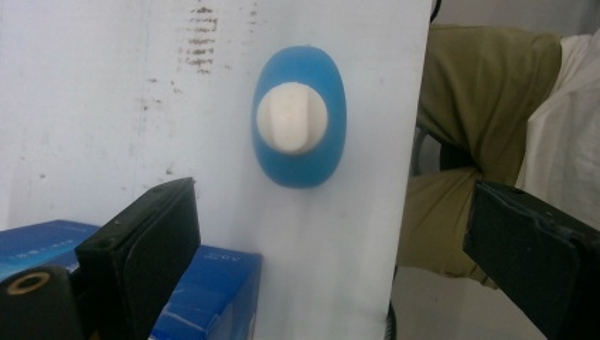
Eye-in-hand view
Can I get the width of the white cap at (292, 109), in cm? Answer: 3.1cm
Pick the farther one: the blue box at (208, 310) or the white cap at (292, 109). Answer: the blue box
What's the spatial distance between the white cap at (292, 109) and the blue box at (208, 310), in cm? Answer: 15.8cm
